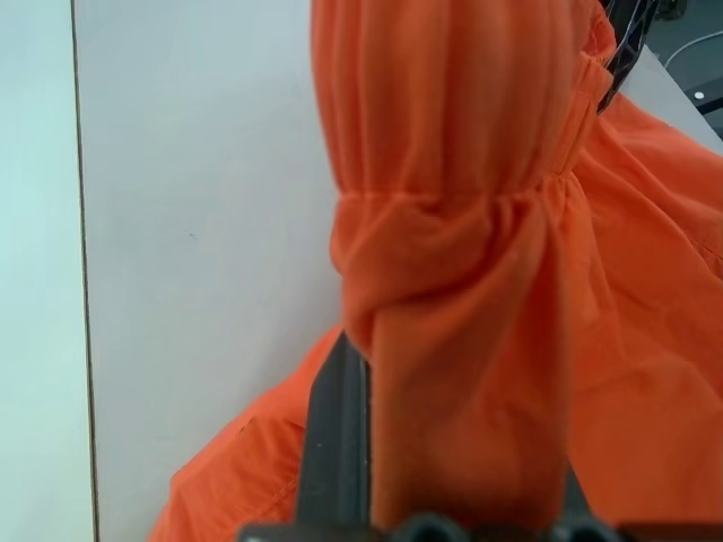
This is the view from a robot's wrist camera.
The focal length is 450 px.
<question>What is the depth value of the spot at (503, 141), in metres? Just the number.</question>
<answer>0.066</answer>
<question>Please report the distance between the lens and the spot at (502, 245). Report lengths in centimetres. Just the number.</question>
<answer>6.8</answer>
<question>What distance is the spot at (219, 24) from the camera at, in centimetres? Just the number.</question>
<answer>35.5</answer>
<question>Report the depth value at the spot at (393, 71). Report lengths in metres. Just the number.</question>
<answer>0.062</answer>
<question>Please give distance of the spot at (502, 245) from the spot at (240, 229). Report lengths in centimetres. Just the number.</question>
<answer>23.6</answer>
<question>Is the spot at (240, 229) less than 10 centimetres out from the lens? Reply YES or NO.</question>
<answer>NO</answer>
